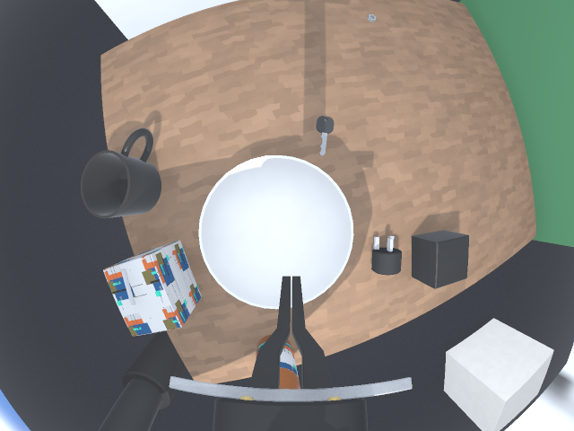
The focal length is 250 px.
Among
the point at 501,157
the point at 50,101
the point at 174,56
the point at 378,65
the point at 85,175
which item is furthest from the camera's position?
the point at 50,101

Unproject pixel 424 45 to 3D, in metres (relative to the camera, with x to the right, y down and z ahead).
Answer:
(0.237, -0.293, 0.305)

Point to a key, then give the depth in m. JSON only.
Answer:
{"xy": [324, 130], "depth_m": 0.297}

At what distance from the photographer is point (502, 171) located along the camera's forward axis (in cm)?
33.2

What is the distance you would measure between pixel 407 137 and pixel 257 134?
8.27 inches

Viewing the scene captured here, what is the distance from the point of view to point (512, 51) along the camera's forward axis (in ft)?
0.87

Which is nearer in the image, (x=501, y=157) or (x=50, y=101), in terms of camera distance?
(x=501, y=157)

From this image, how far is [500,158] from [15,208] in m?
2.50

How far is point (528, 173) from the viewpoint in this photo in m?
0.34

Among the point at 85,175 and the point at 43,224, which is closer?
the point at 85,175

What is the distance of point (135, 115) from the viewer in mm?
277

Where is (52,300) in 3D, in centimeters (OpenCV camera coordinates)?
(-163.0, 58.9, 107.7)

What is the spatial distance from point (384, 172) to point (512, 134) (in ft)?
1.14

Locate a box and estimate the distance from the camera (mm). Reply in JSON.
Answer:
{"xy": [155, 289], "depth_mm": 208}

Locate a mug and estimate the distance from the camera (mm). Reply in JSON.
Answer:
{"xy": [112, 180], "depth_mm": 262}

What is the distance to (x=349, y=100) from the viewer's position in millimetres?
301

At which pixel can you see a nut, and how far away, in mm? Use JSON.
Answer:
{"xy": [371, 18], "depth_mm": 288}

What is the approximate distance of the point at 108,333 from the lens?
1130 millimetres

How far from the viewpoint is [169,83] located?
0.28 meters

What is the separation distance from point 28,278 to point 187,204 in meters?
2.00

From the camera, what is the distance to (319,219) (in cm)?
29.6

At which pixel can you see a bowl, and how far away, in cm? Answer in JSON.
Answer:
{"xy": [275, 230], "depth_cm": 29.9}

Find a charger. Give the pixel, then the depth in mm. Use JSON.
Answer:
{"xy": [386, 258], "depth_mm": 278}
